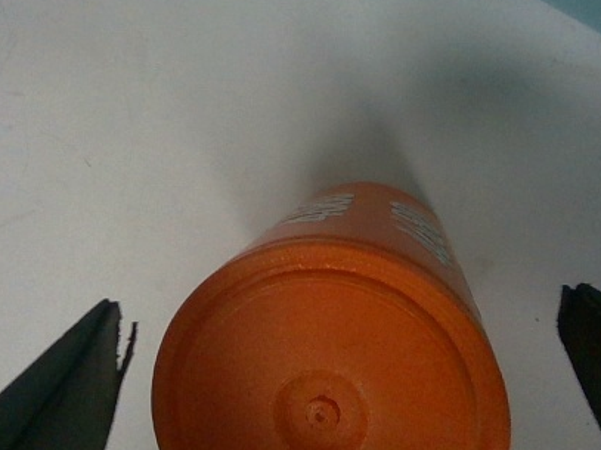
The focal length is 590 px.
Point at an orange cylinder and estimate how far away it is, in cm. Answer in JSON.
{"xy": [330, 387], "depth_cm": 7.4}
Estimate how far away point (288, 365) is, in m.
0.07
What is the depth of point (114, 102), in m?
0.16
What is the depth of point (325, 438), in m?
0.07
